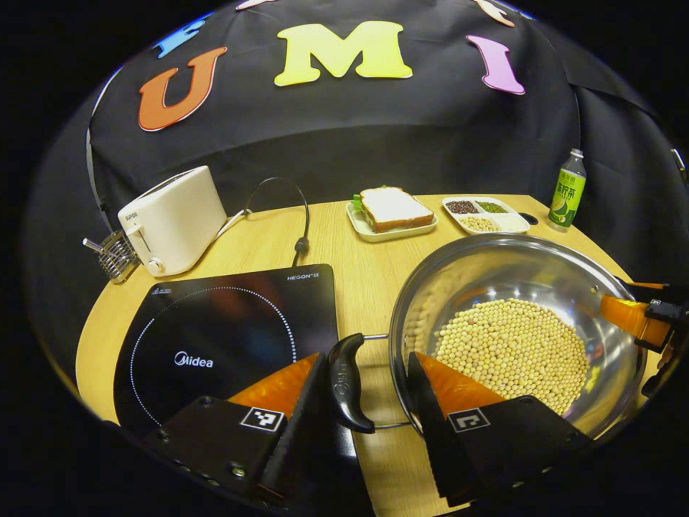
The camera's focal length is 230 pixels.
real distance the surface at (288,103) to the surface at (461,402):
67 centimeters.
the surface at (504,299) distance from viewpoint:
19 centimeters.
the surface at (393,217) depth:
34 centimeters.
